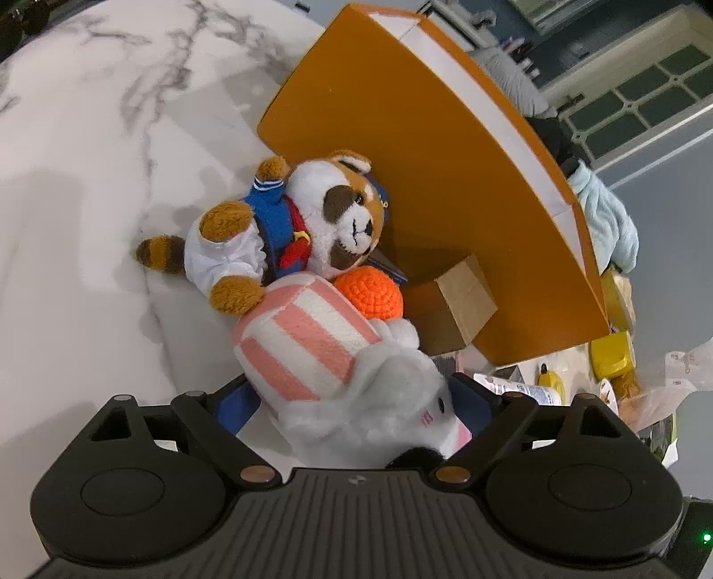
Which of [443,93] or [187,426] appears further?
[443,93]

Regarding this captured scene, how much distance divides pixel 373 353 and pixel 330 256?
0.064m

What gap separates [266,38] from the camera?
26.4cm

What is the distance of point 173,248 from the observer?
0.141 meters

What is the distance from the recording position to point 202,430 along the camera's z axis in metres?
0.074

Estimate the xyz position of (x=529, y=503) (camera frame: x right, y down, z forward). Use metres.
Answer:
(0.032, 0.038, 0.046)

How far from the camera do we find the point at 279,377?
0.113 meters

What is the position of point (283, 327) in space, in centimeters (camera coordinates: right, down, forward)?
(-2.6, 1.0, 11.7)

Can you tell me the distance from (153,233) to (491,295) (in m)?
0.210

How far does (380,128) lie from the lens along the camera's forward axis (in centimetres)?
17.7

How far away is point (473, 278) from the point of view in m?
0.202

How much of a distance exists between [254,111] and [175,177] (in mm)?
96

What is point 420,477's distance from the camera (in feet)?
0.194

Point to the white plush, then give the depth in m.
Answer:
(357, 379), 0.115 m

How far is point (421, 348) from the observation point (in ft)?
0.643

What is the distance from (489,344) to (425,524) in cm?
25.1

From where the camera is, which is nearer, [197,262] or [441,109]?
[197,262]

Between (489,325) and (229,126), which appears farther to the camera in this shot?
(489,325)
